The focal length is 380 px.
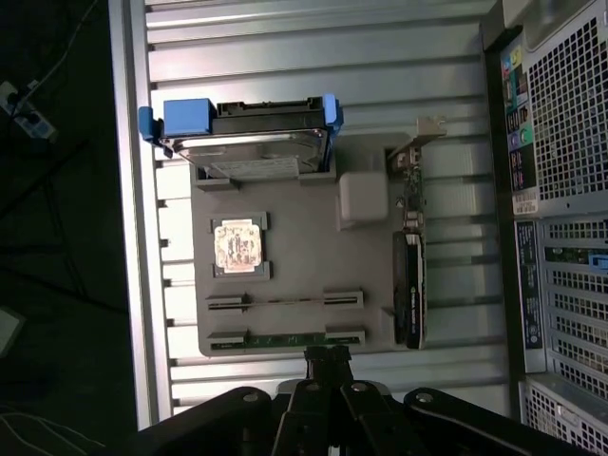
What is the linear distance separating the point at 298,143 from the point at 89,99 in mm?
1255

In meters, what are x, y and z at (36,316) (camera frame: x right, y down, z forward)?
(-0.871, 0.275, 1.210)

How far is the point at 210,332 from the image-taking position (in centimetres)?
36.0

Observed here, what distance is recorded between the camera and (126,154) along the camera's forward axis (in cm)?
37.3

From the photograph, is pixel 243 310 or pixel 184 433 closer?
pixel 184 433

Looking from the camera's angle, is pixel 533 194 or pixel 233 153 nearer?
pixel 233 153

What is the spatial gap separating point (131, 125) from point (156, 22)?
4.23 inches

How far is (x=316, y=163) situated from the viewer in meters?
0.296

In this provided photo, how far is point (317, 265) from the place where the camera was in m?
0.357

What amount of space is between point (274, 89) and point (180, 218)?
15.8 cm

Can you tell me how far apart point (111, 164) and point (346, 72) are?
104.9 centimetres

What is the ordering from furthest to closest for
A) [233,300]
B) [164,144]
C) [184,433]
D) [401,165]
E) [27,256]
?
[27,256]
[233,300]
[401,165]
[164,144]
[184,433]

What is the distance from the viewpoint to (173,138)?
0.705ft

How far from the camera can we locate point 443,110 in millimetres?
364

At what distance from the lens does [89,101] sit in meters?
1.203

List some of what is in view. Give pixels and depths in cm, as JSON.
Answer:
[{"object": "power strip", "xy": [24, 106], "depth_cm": 120.1}]

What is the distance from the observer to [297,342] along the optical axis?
34.3 cm

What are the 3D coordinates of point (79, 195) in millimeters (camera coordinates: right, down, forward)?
(-717, -120, 1189)
